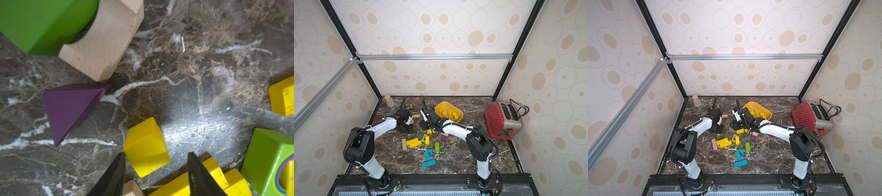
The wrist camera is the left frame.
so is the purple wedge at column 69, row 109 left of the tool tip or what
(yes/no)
Yes
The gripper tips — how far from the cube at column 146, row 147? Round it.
0.01 meters
